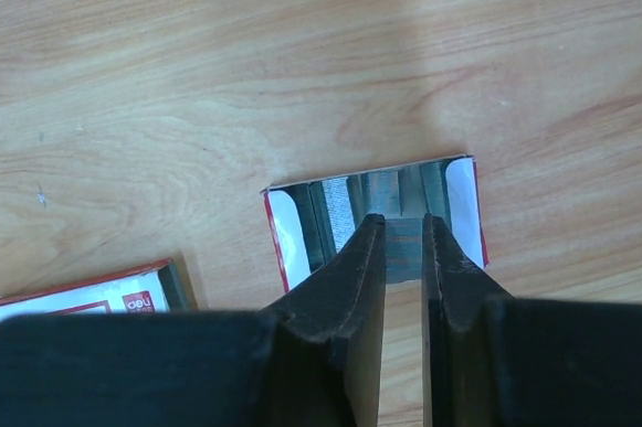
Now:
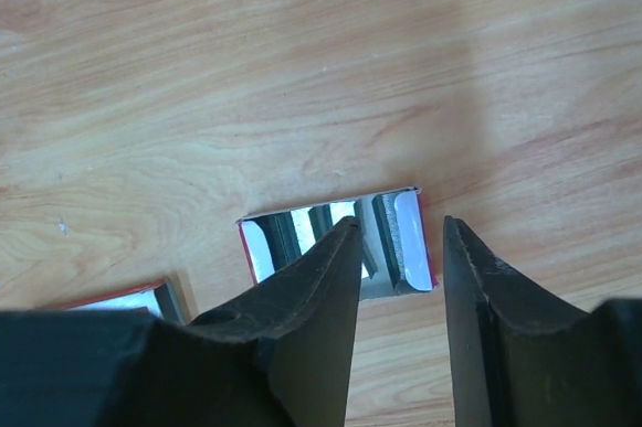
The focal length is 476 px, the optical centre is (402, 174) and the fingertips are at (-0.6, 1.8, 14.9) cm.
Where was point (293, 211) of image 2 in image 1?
[326, 180]
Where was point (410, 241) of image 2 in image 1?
[462, 214]
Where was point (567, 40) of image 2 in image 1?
out of view
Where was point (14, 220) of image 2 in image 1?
out of view
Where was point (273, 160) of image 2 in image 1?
[304, 123]
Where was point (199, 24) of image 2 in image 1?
out of view
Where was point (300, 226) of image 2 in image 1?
[334, 198]
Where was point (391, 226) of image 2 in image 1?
[441, 197]
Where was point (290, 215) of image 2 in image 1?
[322, 185]
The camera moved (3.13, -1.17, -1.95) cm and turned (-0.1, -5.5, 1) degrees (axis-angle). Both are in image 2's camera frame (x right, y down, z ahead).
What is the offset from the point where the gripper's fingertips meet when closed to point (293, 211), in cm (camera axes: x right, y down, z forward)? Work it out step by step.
Same point in image 1: (326, 180)
Lens distortion: small
Corrected for the turn = (326, 180) rotated by (0.1, 5.5, -1) degrees = (372, 180)
Parallax in x = 372 - 293 = 79 px
Pixels from centre = 372 - 402 = -30 px
Depth = (focal length * move right - pixels from centre * move ahead) / parallax = (476 * 3.13 - (-30) * (-1.95)) / 79 = (1489.88 - 58.5) / 79 = 1431.38 / 79 = 18.1 cm
Right of the camera = (x - centre x) * depth / focal length = (293 - 402) * 18.1 / 476 = -4.1 cm
Down from the camera = (y - centre y) * depth / focal length = (211 - 174) * 18.1 / 476 = 1.4 cm
Offset = (right, down, depth) - fingertips = (-4.1, 1.4, 18.1) - (-0.6, 1.8, 14.9) = (-3.5, -0.4, 3.2) cm
Between the fingers? no
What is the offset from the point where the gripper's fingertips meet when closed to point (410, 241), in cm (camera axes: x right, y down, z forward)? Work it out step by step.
Same point in image 1: (462, 214)
Lens distortion: small
Corrected for the turn = (462, 214) rotated by (0.1, 5.5, -1) degrees = (510, 212)
Parallax in x = 510 - 410 = 100 px
Pixels from centre = 510 - 402 = 108 px
Depth = (focal length * move right - pixels from centre * move ahead) / parallax = (476 * 3.13 - 108 * (-1.95)) / 100 = (1489.88 - (-210.6)) / 100 = 1700.48 / 100 = 17.0 cm
Right of the camera = (x - centre x) * depth / focal length = (410 - 402) * 17.0 / 476 = 0.3 cm
Down from the camera = (y - centre y) * depth / focal length = (241 - 174) * 17.0 / 476 = 2.4 cm
Offset = (right, down, depth) - fingertips = (0.3, 2.4, 17.0) - (-0.6, 1.8, 14.9) = (0.9, 0.6, 2.1) cm
Between the fingers? no
